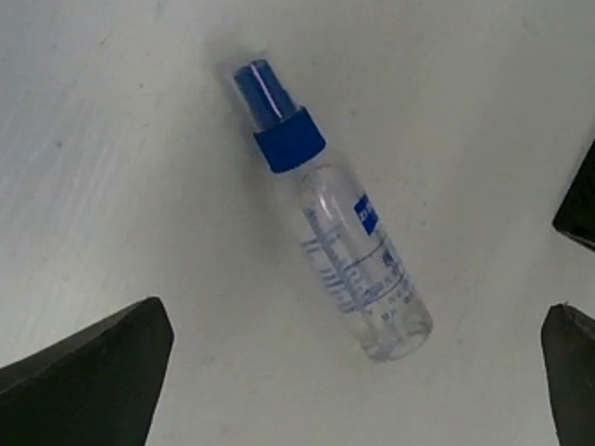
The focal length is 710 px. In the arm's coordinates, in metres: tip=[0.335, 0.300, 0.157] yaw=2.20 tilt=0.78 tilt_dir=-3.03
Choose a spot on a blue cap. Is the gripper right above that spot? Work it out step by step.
Blue cap: pixel (290, 141)
Going straight down, the gripper lands at: (209, 210)
Error right in the picture ≈ 0.024 m
Error up in the picture ≈ 0.027 m
Picture right, in the arm's axes = (cos(yaw), sin(yaw)) = (cos(2.20), sin(2.20)) = (-0.589, 0.808)
Picture up, in the arm's axes = (-sin(yaw), cos(yaw)) = (-0.808, -0.589)
Move = error right · picture right + error up · picture up = 0.024 · (-0.589, 0.808) + 0.027 · (-0.808, -0.589) = (-0.036, 0.003) m
Goal = tip + move = (0.335, 0.300) + (-0.036, 0.003) = (0.299, 0.303) m
Distance to move = √((-0.036)² + 0.003²) = 0.036 m
Lined up (within 0.02 m)? 0.036 ≥ 0.02, so no
